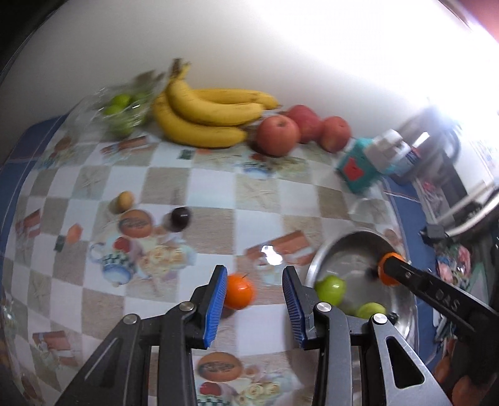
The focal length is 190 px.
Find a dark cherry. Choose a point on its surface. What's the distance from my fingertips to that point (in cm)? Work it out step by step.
Where the fingertips would meet: pixel (252, 269), depth ≈ 13.1 cm
Dark cherry: pixel (181, 215), depth ≈ 21.6 cm
Forward = object depth - fingertip depth = 21.6 - 13.1 = 8.5 cm
Right of the fingertips ≈ -8.5 cm
Down from the fingertips ≈ -4.0 cm
Total distance = √(forward² + right² + down²) = √(8.5² + (-8.5)² + (-4.0)²) = 12.7 cm
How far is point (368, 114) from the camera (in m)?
0.37
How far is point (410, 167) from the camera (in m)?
0.37
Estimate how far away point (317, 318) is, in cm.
7.0
